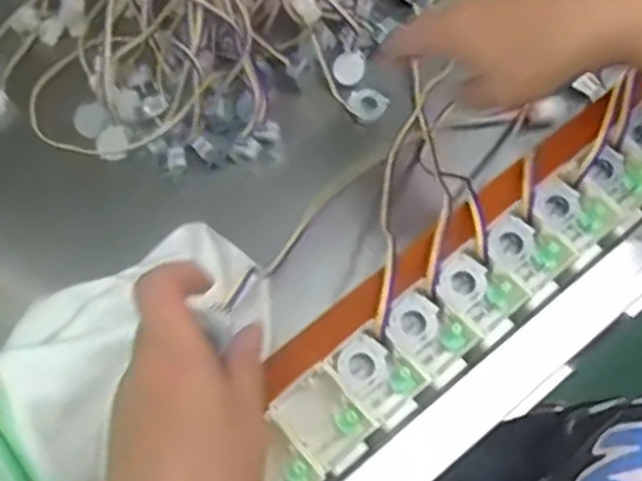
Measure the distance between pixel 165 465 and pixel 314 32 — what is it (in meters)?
0.39

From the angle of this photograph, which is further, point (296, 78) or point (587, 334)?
point (587, 334)

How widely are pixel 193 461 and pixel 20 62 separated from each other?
0.45 metres

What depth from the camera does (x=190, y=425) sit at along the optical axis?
11.55 inches

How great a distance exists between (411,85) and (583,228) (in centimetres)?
21.7

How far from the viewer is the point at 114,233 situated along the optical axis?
71.7cm

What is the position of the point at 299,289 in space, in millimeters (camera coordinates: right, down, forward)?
(-18, 40, 616)

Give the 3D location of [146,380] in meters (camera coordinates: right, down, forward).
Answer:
(-0.070, 0.056, 0.299)

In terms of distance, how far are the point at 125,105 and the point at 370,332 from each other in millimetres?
305

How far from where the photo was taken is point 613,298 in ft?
2.40

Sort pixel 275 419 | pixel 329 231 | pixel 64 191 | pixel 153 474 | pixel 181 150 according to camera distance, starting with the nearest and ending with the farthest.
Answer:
pixel 153 474 < pixel 275 419 < pixel 181 150 < pixel 329 231 < pixel 64 191

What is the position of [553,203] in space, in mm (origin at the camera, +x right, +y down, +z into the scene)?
(129, -20, 414)

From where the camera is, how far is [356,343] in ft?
1.26

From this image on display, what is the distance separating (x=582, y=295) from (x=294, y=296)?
31.5 centimetres

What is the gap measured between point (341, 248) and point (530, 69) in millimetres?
272

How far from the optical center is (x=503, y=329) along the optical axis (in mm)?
416

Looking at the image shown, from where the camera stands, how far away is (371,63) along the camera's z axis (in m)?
0.59

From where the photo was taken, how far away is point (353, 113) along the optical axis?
0.58m

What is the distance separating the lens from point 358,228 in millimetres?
619

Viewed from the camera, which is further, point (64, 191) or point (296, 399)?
point (64, 191)

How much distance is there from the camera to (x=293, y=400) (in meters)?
0.37

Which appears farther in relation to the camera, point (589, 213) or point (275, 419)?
point (589, 213)

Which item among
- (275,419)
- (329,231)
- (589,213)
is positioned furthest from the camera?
(329,231)
